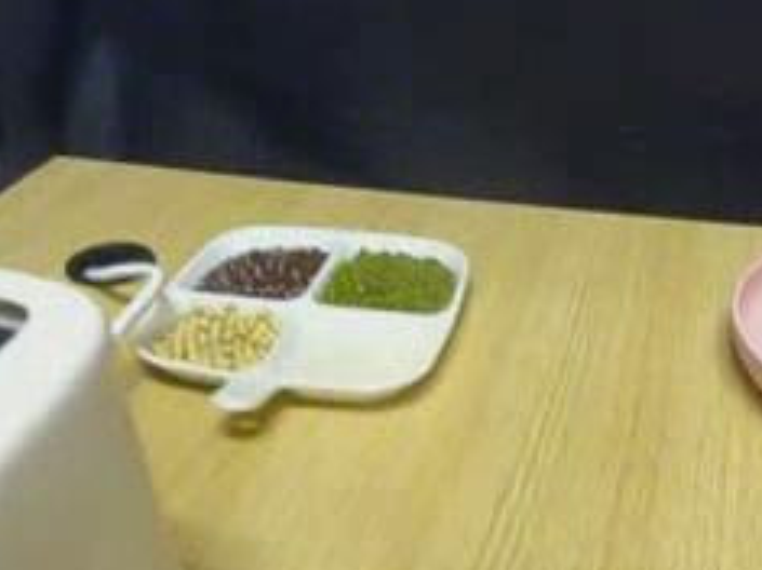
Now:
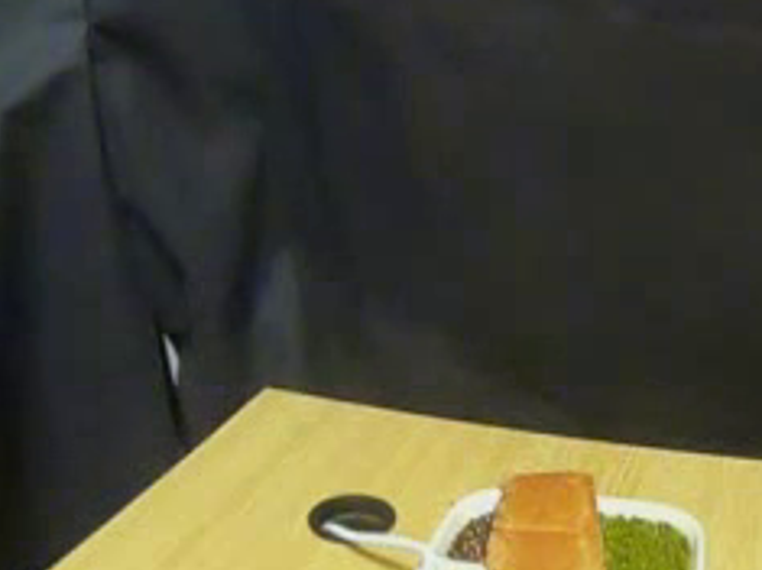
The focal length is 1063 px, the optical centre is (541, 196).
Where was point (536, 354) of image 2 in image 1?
[339, 124]
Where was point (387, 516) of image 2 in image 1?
[145, 259]
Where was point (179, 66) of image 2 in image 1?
out of view
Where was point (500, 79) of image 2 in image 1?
out of view
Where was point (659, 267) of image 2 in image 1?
[454, 21]
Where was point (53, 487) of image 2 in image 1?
out of view
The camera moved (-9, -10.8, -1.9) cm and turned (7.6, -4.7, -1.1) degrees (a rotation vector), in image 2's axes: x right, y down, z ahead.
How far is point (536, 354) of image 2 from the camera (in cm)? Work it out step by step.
Same point in image 1: (339, 124)
Lens distortion: too large to triangulate
Estimated depth ≈ 89.2 cm
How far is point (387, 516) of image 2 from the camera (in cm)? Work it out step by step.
Same point in image 1: (145, 259)
Lens distortion: too large to triangulate
Estimated depth ≈ 62.1 cm
